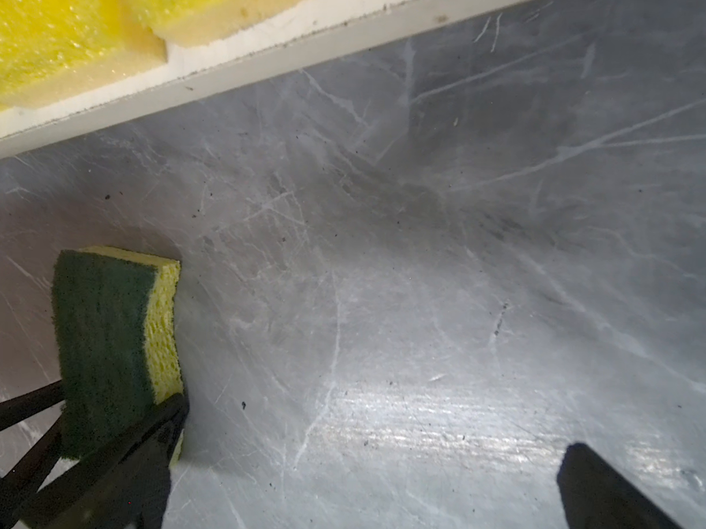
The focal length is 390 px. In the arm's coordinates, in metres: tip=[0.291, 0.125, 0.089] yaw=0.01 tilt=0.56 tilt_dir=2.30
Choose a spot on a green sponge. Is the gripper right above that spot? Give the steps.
Green sponge: pixel (114, 288)
Spot straight below the gripper: (433, 357)
Gap right in the picture ≈ -0.158 m
Gap up in the picture ≈ 0.023 m
Picture right, in the arm's axes = (cos(yaw), sin(yaw)) = (cos(0.01), sin(0.01)) = (1.000, 0.010)
Picture up, in the arm's axes = (-sin(yaw), cos(yaw)) = (-0.010, 1.000)
Move = gap right * picture right + gap up * picture up = -0.158 * (1.000, 0.010) + 0.023 * (-0.010, 1.000) = (-0.158, 0.021) m
Target = tip + move = (0.291, 0.125) + (-0.158, 0.021) = (0.133, 0.146) m
Distance to move = sqrt((-0.158)^2 + 0.021^2) = 0.159 m
Lined up (within 0.02 m)? 0.159 >= 0.02, so no
